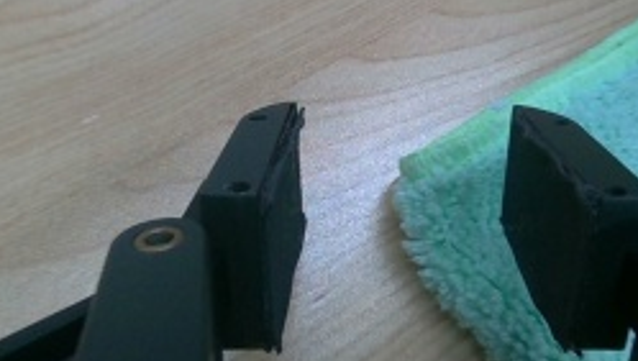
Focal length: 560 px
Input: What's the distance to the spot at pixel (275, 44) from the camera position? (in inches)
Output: 5.6 inches
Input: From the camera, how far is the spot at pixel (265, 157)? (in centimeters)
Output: 8.7 centimeters
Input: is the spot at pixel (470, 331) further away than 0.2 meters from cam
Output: nope
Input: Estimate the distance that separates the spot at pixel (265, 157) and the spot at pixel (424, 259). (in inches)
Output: 1.6 inches
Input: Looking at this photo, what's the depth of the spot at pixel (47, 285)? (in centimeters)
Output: 11.4 centimeters
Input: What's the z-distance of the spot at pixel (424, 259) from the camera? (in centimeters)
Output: 10.8 centimeters
